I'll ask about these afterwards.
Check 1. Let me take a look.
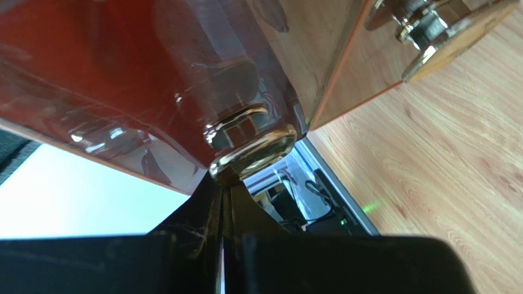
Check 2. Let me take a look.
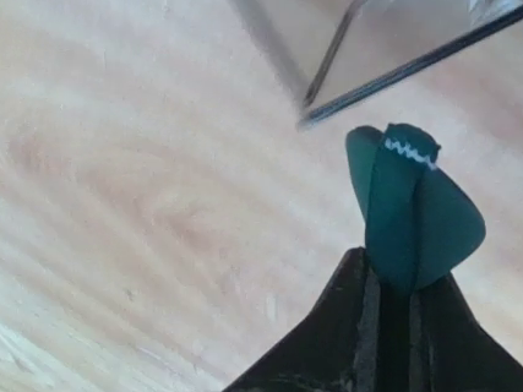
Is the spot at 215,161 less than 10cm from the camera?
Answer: Nope
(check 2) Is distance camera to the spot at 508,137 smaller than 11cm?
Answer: Nope
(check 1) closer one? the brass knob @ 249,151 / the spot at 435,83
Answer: Looks like the brass knob @ 249,151.
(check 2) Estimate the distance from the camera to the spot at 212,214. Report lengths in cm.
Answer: Depth: 25.3cm.
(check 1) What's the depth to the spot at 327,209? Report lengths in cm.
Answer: 59.2cm.
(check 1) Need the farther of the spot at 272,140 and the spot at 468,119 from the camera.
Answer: The more distant is the spot at 468,119.
